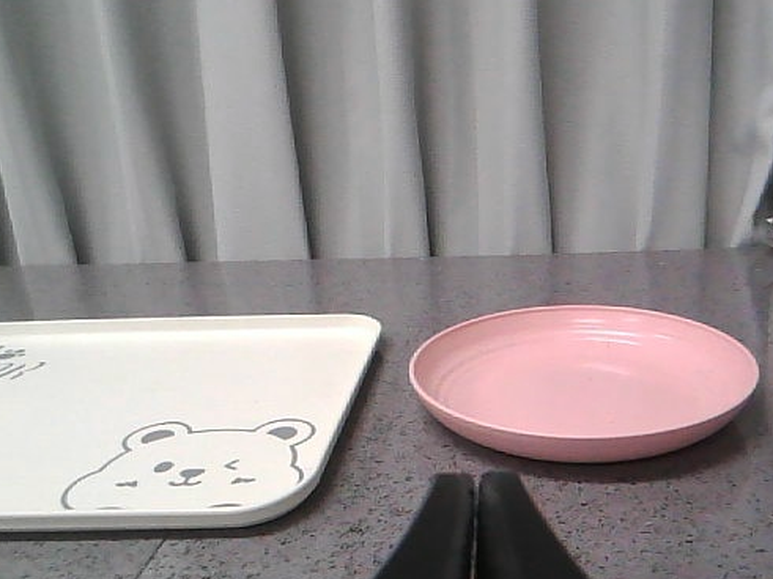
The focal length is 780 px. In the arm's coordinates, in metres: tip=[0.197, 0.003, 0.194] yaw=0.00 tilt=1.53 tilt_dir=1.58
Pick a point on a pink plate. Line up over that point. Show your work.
Pink plate: at (583, 378)
Going straight down, the gripper lands: below the image
Error right in the image ≈ 0.063 m
Error up in the image ≈ 0.337 m
Image right, in the arm's axes = (cos(yaw), sin(yaw)) = (cos(0.00), sin(0.00)) = (1.000, 0.000)
Image up, in the arm's axes = (-sin(yaw), cos(yaw)) = (0.000, 1.000)
Move = error right × image right + error up × image up = 0.063 × (1.000, 0.000) + 0.337 × (0.000, 1.000) = (0.063, 0.337) m
Target = tip + move = (0.197, 0.003) + (0.063, 0.337) = (0.260, 0.340) m
Length of the move = √(0.063² + 0.337²) = 0.343 m
Lined up already (within 0.02 m)? 0.343 ≥ 0.02, so no
